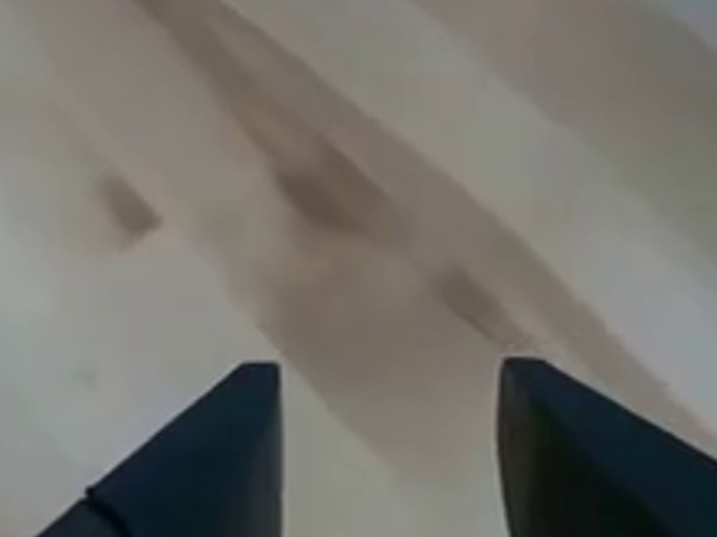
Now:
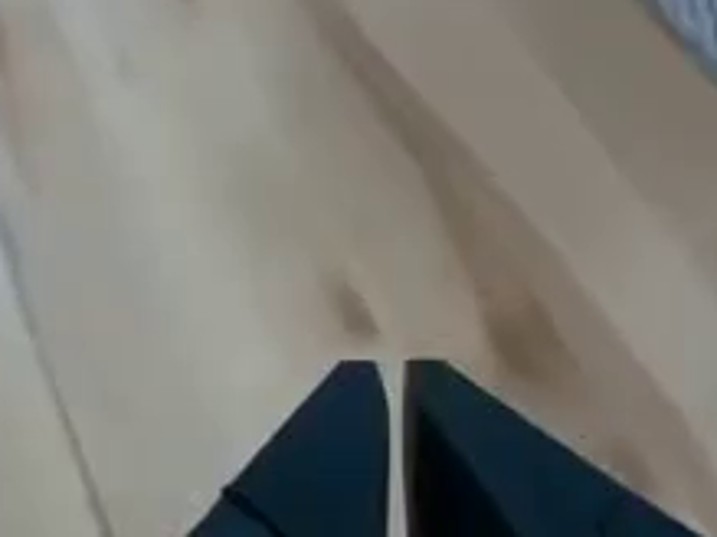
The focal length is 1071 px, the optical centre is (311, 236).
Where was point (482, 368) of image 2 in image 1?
[282, 230]
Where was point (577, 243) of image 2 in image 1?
[358, 70]
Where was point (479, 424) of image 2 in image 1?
on the gripper
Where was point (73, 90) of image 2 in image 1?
out of view
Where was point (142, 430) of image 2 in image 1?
out of view
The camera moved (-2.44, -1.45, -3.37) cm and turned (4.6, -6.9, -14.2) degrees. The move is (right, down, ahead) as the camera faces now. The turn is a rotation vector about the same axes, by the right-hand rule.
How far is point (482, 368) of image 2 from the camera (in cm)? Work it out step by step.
Same point in image 1: (282, 230)
Lens distortion: small
Corrected for the turn = (282, 230) rotated by (-4.6, 6.9, 14.2) degrees = (402, 325)
Disparity in x = 402 - 482 = -80 px
Pixels from centre = 402 - 311 = 91 px
Depth = (focal length * move right - pixels from centre * move ahead) / disparity = (1071 * (-2.44) - 91 * (-3.37)) / (-80) = (-2613.24 - (-306.67)) / (-80) = -2306.57 / (-80) = 28.8 cm
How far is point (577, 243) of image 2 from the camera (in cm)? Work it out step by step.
Same point in image 1: (358, 70)
Lens distortion: small
Corrected for the turn = (358, 70) rotated by (-4.6, 6.9, 14.2) degrees = (515, 187)
Disparity in x = 515 - 577 = -62 px
Pixels from centre = 515 - 311 = 204 px
Depth = (focal length * move right - pixels from centre * move ahead) / disparity = (1071 * (-2.44) - 204 * (-3.37)) / (-62) = (-2613.24 - (-687.48)) / (-62) = -1925.76 / (-62) = 31.1 cm
